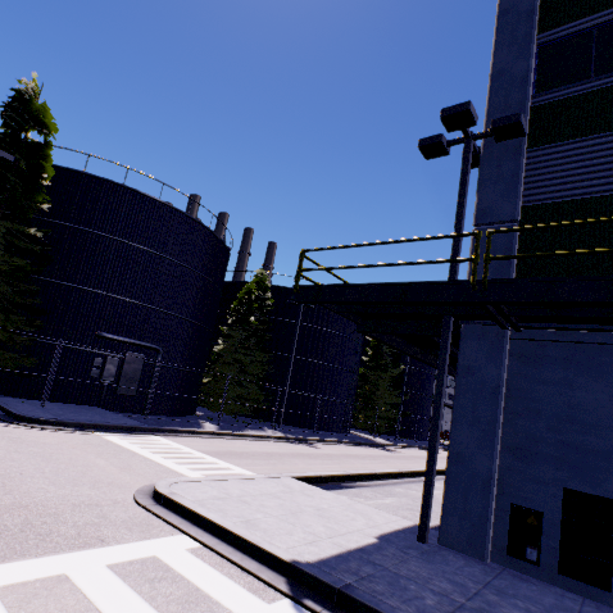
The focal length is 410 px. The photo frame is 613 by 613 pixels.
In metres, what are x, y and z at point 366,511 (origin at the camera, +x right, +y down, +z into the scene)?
(1.48, 5.30, 10.63)

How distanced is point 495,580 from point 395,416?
1681 inches

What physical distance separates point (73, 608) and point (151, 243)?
68.8 feet

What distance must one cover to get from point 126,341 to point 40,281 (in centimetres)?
524

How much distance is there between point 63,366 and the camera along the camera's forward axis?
19.8m

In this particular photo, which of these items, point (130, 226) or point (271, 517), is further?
point (130, 226)

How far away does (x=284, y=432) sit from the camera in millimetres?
29169

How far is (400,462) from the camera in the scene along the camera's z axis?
1029 inches

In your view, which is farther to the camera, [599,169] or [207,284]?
[207,284]

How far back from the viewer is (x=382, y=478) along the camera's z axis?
18.1 meters

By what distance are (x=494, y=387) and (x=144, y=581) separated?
7710 millimetres

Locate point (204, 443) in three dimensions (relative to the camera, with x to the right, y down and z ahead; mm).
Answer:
(-4599, 6099, 17745)

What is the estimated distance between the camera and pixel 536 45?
11339 millimetres

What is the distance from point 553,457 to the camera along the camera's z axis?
8595 mm

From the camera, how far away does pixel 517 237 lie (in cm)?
1011

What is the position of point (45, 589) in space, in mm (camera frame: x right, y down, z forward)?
(-3130, 3387, 4552)

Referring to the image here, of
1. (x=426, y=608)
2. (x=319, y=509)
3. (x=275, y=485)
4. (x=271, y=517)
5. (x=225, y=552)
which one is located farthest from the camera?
(x=275, y=485)

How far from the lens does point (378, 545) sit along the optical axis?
8.09 m

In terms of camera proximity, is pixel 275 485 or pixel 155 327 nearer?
pixel 275 485

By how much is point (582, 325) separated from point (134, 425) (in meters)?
15.9

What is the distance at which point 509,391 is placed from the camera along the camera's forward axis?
9.36m

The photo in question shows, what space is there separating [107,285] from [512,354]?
63.8 feet

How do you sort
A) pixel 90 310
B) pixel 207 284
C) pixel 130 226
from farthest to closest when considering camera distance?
pixel 207 284 → pixel 130 226 → pixel 90 310
